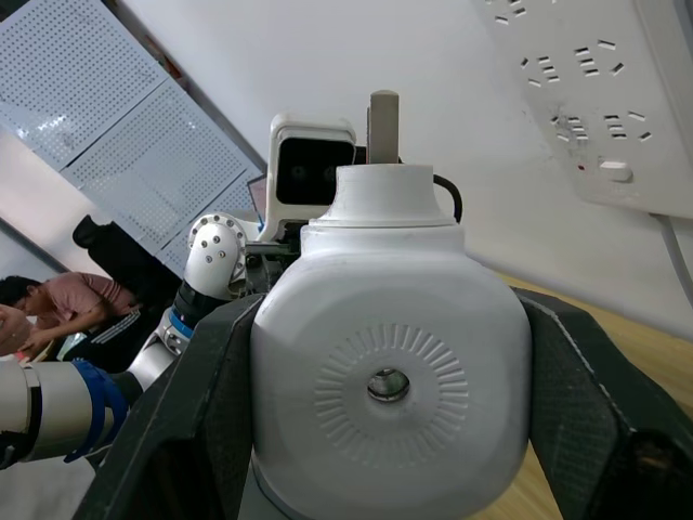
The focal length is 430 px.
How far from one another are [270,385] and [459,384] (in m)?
0.04

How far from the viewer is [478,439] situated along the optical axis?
83 millimetres

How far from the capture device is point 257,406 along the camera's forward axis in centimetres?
8.4

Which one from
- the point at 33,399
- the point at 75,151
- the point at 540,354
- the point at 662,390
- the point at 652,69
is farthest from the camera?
the point at 75,151

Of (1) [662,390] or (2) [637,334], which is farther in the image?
(2) [637,334]

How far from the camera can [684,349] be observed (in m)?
0.33

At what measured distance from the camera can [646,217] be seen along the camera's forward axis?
1.021 feet

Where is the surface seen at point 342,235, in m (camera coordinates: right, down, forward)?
(-0.001, -0.005, 0.088)

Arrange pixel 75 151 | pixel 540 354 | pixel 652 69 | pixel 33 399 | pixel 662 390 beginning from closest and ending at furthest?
pixel 662 390
pixel 540 354
pixel 652 69
pixel 33 399
pixel 75 151

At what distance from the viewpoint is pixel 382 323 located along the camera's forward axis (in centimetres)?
8.1

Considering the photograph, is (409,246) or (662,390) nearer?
(662,390)

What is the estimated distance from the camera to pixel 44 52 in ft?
4.12

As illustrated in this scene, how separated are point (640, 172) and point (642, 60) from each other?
0.08 m

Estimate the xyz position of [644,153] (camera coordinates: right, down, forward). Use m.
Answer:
(0.170, -0.061, 0.238)

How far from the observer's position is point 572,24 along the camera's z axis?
20.9 centimetres

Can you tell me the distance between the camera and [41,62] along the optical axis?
1.26 meters

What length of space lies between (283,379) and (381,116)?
0.203 feet

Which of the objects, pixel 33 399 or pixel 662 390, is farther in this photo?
pixel 33 399

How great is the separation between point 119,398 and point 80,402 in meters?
0.03

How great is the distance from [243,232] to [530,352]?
283mm

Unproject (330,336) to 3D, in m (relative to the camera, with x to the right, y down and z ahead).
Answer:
(-0.003, 0.015, 0.081)

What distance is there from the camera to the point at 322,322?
80 millimetres

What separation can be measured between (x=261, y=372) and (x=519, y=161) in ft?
1.21
